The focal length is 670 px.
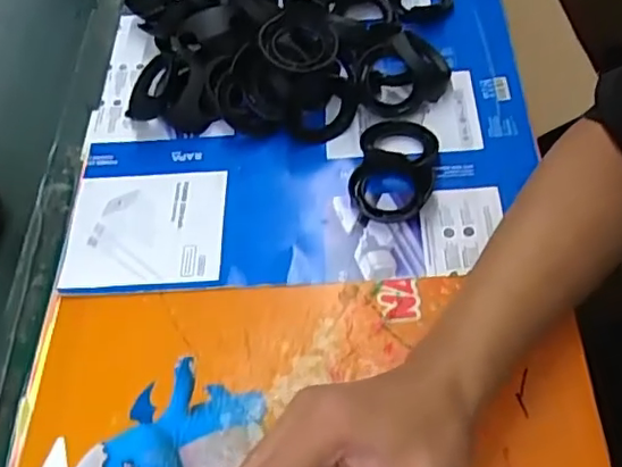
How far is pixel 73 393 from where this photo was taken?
47.1 cm

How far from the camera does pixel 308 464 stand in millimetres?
318

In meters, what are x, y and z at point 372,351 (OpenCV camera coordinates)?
(0.042, 0.080, 0.457)

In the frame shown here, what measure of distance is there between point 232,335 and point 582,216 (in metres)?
0.252

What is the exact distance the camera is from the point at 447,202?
0.518 m

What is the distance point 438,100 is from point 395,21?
0.318 ft

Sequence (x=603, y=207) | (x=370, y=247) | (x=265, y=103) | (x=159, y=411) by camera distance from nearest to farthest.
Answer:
(x=603, y=207) → (x=159, y=411) → (x=370, y=247) → (x=265, y=103)

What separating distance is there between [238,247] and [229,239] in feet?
0.036

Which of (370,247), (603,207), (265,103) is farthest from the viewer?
(265,103)

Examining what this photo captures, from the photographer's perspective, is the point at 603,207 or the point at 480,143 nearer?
the point at 603,207

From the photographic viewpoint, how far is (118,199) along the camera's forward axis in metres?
0.545

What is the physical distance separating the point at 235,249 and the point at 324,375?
0.398ft

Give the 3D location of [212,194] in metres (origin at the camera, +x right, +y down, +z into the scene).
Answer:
(-0.078, -0.031, 0.540)

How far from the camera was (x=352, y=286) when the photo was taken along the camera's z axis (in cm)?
48.8

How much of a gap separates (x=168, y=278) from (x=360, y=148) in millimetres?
185

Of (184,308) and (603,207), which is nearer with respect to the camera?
(603,207)

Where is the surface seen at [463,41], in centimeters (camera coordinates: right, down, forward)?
(14.1, -17.7, 60.2)

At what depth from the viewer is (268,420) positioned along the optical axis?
444mm

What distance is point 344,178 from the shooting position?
0.535m

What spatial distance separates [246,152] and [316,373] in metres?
0.199

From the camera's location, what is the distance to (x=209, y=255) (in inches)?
20.32

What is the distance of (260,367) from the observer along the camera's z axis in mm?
468
